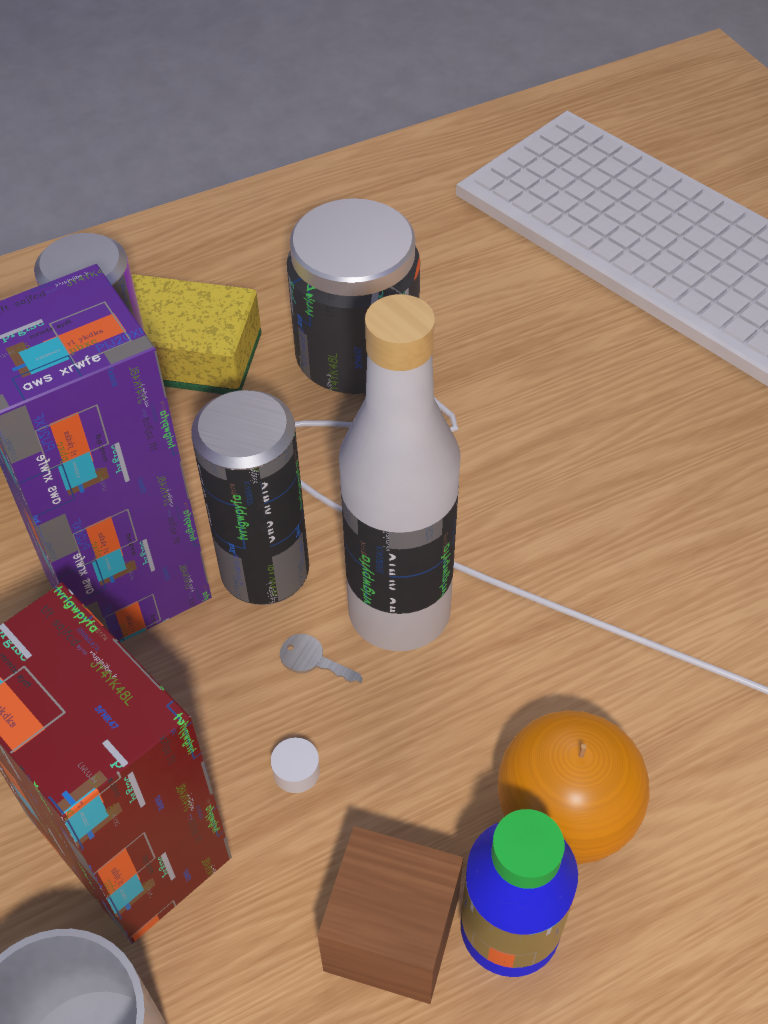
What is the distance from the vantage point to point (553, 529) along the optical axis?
0.742m

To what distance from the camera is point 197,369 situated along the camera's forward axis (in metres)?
0.794

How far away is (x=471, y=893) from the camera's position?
53.6 centimetres

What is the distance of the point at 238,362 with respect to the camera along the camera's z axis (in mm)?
793

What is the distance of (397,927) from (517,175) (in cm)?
58.7

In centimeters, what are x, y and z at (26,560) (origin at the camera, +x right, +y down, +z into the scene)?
(-21.5, 2.9, 73.1)

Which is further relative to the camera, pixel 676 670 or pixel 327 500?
pixel 327 500

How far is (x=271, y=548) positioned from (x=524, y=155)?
43.4 centimetres

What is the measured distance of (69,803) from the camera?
0.473 meters

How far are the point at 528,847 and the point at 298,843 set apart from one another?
15.6 cm

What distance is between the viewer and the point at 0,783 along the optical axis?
2.116ft

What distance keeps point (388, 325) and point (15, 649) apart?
210 millimetres

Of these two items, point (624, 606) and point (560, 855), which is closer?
point (560, 855)

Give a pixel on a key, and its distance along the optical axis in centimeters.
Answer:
[312,658], 68.6 centimeters

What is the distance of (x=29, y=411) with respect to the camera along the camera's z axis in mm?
534

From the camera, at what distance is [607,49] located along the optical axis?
8.229 ft

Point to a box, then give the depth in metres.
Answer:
[96, 454], 0.576 metres

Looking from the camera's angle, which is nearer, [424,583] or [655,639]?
[424,583]

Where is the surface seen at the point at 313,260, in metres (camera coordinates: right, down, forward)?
(-0.043, -0.153, 0.737)
